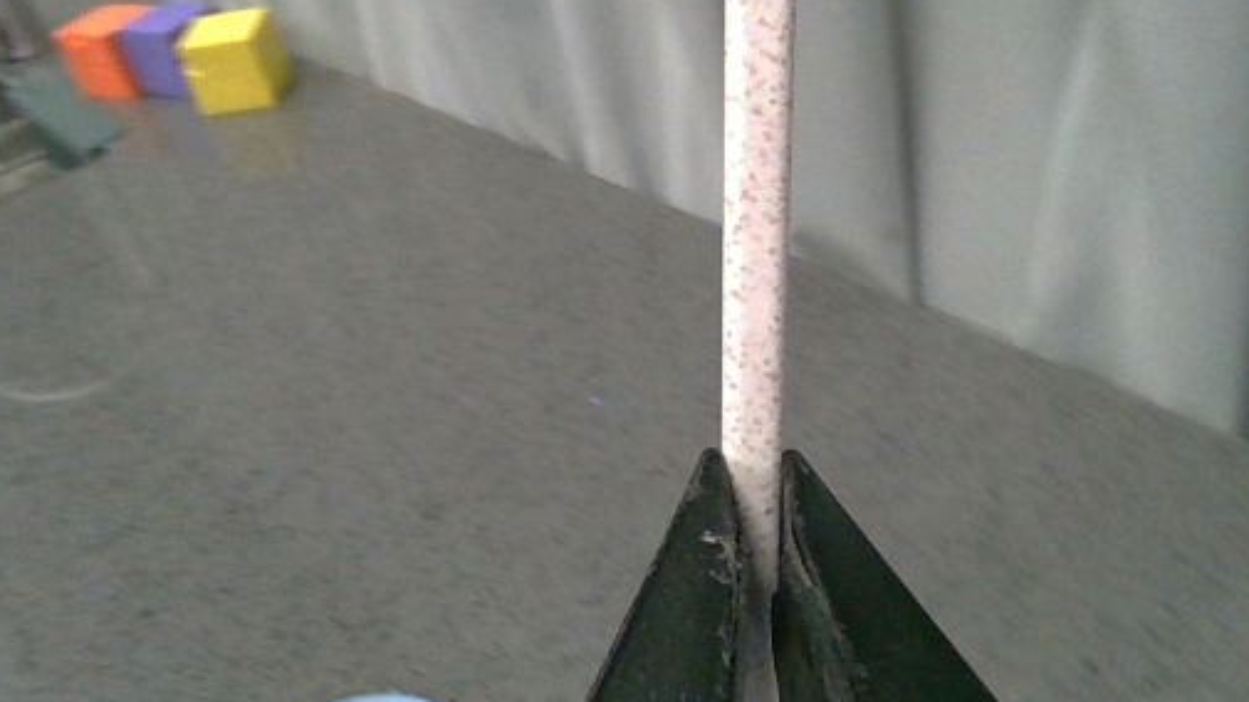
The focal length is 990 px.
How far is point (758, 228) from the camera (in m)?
0.09
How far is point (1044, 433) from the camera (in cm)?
42.6
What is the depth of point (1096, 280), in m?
0.43
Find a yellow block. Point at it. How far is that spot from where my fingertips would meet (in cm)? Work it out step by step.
Where the fingertips would meet: at (721, 480), depth ≈ 10.0 cm
Yellow block: at (233, 55), depth ≈ 78.7 cm
Forward = object depth - fingertip depth = 78.7 - 10.0 = 68.7 cm
Right of the fingertips ≈ -33.7 cm
Down from the fingertips ≈ -18.6 cm
Straight-line distance = √(forward² + right² + down²) = √(68.7² + (-33.7)² + (-18.6)²) = 78.7 cm
